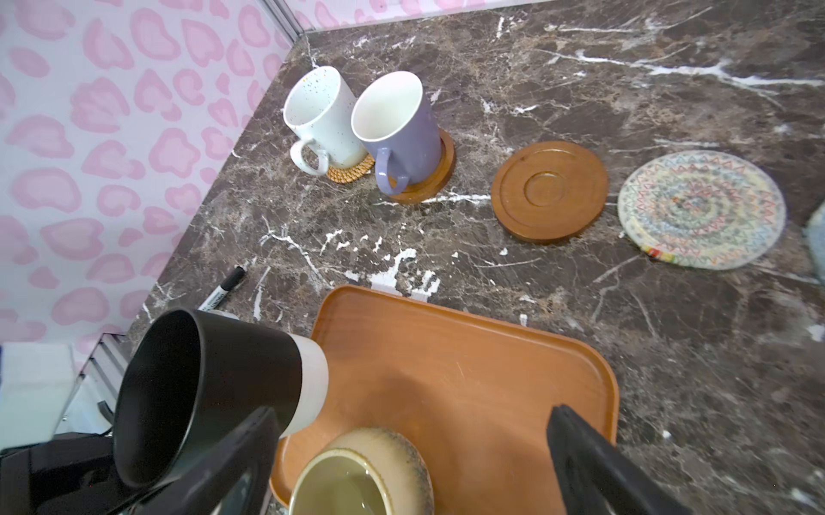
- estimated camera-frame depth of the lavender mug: 312 millimeters
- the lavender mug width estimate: 81 millimeters
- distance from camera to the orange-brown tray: 276 millimeters
